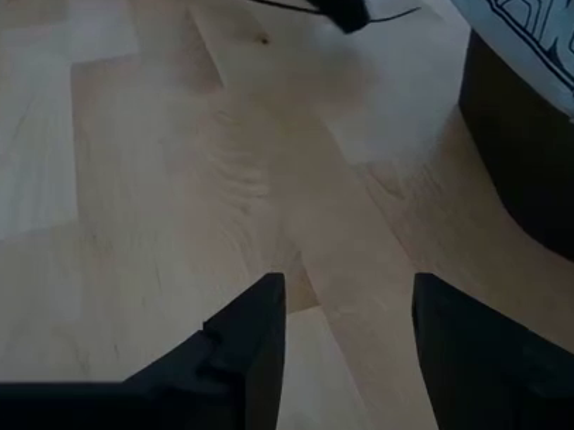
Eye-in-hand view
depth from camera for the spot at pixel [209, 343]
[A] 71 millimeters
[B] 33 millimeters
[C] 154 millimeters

A

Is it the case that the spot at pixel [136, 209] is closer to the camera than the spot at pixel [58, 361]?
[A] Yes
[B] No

B

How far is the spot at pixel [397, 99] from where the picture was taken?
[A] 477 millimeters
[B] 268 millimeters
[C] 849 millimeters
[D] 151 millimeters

B

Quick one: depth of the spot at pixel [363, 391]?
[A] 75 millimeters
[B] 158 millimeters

B

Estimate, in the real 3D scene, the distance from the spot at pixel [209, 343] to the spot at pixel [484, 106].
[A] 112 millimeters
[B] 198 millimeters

B

